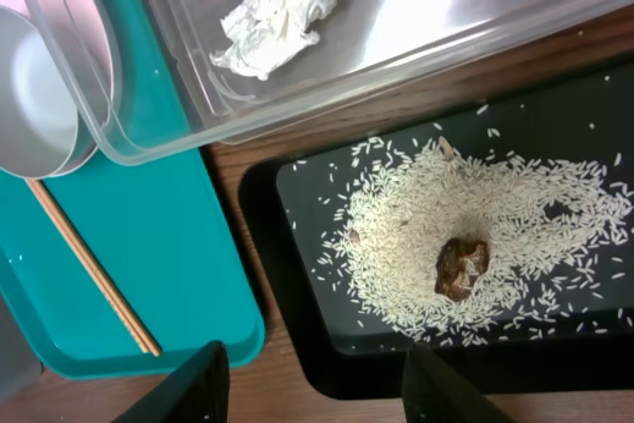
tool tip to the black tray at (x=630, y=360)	26 cm
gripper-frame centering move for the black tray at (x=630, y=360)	20 cm right and 11 cm down
